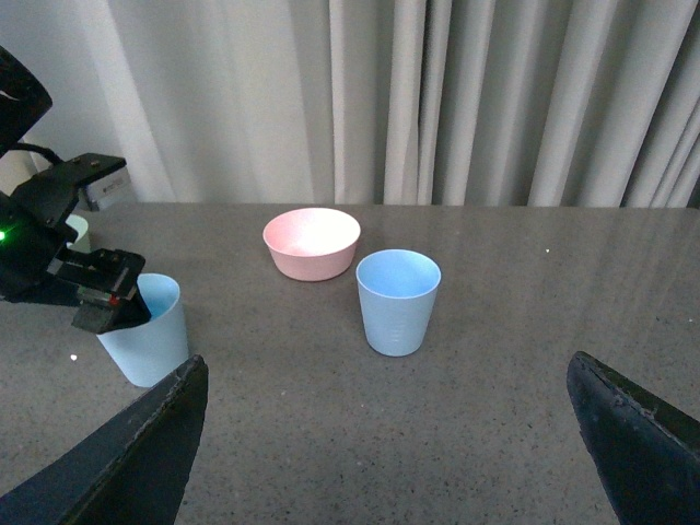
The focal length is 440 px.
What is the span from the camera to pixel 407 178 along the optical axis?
67.2 cm

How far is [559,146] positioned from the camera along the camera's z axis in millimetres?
639

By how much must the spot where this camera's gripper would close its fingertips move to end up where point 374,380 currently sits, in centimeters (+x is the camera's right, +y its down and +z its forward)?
(1.4, 8.0, 29.7)

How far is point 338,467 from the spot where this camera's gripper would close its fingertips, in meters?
0.261

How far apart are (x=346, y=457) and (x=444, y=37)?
1.653ft

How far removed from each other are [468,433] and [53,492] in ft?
1.103

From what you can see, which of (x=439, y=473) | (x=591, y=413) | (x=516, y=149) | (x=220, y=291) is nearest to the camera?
(x=591, y=413)

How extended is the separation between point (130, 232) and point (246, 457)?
43.6 cm

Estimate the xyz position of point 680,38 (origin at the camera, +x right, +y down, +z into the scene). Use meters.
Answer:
(0.403, -0.279, 0.526)

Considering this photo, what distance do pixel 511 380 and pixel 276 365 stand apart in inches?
8.60

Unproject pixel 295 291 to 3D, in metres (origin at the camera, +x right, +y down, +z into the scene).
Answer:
(-0.064, 0.028, 0.513)

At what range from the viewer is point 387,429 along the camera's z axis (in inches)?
13.95

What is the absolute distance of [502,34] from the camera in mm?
566

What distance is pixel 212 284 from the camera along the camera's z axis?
1.724 feet

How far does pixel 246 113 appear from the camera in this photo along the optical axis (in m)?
0.641

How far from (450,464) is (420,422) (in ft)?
0.135

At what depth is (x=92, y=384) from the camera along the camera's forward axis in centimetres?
39.6

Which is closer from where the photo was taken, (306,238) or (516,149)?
(306,238)

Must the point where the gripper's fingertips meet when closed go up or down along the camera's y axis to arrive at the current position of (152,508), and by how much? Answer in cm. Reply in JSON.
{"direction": "down", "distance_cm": 2.0}

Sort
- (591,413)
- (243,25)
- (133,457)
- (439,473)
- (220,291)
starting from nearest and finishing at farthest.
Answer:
(133,457) < (591,413) < (439,473) < (220,291) < (243,25)

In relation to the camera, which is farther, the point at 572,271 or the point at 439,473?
the point at 572,271

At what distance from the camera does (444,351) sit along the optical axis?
427 millimetres

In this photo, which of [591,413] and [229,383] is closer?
[591,413]

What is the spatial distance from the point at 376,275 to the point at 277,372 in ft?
0.434

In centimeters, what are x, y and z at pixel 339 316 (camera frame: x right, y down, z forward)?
(-1.1, 5.3, 47.4)

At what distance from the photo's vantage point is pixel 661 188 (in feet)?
2.147

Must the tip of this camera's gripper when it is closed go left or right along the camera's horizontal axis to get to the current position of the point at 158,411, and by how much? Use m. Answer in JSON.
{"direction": "left", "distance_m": 0.042}
